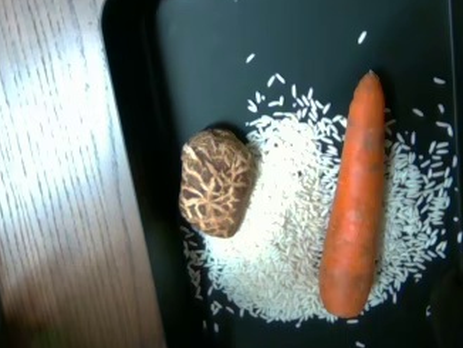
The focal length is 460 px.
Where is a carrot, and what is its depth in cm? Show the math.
Position in the image: (350, 245)
Opposite edges: (341, 315), (375, 75)
Size in pixels = √((375 - 341)² + (315 - 75)²) = 242 px
Real size ≈ 13.4 cm
Distance from the camera = focal length × real size / size in pixels = 460 × 13.4 / 242 = 25.5 cm
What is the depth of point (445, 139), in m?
0.253
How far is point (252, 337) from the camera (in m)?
0.301
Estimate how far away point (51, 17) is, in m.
0.272
